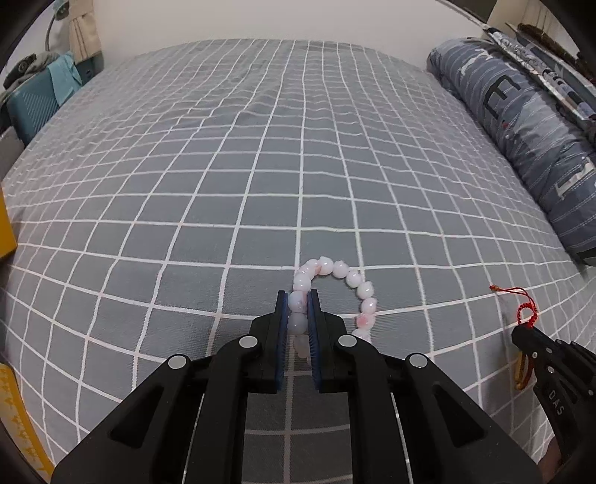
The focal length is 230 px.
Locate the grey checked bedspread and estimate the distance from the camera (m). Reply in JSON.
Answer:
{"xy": [261, 167], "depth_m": 0.227}

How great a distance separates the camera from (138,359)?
0.107 m

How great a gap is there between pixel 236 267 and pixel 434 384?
0.139 metres

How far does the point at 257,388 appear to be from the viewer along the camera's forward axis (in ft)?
0.198

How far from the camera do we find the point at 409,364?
0.191 feet

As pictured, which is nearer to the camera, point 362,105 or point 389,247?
point 389,247

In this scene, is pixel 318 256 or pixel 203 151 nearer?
pixel 318 256

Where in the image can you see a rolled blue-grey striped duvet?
(522,123)

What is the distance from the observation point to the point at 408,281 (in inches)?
6.43

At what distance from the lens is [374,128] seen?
0.326 metres

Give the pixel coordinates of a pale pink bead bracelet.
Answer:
[354,279]

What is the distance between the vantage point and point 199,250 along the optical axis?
163 mm

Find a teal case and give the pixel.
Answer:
(34,108)

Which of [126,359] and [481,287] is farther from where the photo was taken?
[481,287]

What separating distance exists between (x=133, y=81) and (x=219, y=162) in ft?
1.926

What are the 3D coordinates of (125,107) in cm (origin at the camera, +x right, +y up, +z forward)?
(-38.6, 31.2, 33.7)

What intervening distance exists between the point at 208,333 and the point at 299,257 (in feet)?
0.275

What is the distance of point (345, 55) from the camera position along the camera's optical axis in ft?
1.738

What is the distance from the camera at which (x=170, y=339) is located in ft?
0.394

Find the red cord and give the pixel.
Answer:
(525, 311)

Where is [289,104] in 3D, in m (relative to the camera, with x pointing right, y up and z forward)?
(-0.011, 0.238, 0.338)

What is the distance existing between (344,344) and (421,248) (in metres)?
0.153
